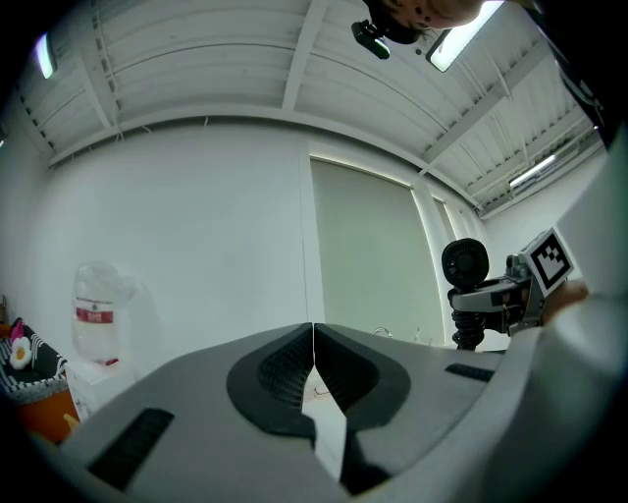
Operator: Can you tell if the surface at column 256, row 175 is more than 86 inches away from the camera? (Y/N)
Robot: N
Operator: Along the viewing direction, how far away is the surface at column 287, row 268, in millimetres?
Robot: 776 millimetres
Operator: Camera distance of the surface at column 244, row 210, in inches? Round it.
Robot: 32 inches
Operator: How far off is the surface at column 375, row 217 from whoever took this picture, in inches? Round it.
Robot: 55 inches
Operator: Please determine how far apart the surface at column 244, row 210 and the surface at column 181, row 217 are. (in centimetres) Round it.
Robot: 38 centimetres
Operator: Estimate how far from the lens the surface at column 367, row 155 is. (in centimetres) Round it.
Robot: 144 centimetres
